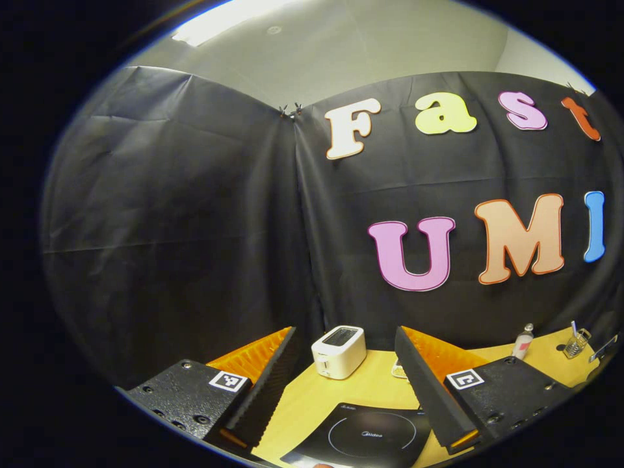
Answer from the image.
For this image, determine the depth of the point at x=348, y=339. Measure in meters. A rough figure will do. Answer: 0.60 meters.
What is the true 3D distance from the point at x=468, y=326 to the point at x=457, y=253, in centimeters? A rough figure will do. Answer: 31 centimeters.
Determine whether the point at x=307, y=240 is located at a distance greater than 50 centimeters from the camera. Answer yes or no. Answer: Yes.
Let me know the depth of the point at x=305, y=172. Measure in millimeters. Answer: 911 millimeters.
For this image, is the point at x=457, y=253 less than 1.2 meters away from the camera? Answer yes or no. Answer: Yes.
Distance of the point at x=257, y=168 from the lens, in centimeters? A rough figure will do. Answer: 76 centimeters.
